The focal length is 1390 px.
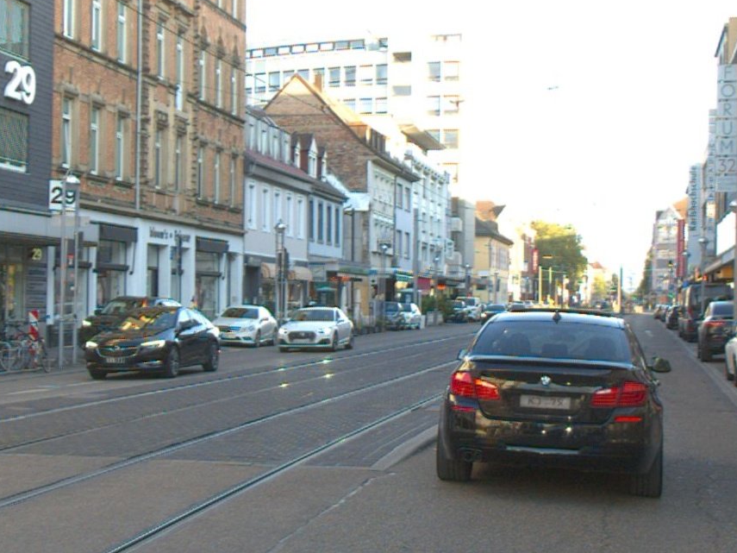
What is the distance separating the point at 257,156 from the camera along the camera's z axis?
6438 cm

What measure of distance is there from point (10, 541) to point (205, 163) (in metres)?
48.5

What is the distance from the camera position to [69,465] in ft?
41.0

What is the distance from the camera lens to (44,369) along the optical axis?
31.7m

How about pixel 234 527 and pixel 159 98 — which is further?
pixel 159 98

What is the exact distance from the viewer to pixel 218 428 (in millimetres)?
16532

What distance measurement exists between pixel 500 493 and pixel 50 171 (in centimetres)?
3150

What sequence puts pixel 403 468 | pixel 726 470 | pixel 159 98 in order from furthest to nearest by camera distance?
pixel 159 98
pixel 726 470
pixel 403 468

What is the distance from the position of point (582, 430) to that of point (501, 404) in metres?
0.64

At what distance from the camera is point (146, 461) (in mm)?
13162

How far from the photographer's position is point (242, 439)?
1512 cm

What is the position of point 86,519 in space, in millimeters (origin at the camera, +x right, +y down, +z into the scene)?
(-1936, 1593, 9435)

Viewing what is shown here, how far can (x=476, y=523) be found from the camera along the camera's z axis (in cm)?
985

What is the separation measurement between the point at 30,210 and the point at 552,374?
27295mm

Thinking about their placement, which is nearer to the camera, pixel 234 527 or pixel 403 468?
pixel 234 527

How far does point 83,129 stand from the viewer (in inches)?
1715

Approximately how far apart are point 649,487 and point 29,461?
18.2 ft

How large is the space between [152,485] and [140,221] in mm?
37877

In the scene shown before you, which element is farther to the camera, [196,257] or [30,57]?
[196,257]

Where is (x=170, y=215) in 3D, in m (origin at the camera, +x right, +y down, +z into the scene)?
(-7.27, -2.15, 50.59)

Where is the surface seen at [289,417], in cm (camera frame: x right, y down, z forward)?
(-105, 176, 1823)

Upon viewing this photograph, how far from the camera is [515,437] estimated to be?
1080cm

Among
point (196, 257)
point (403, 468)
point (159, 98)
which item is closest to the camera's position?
point (403, 468)
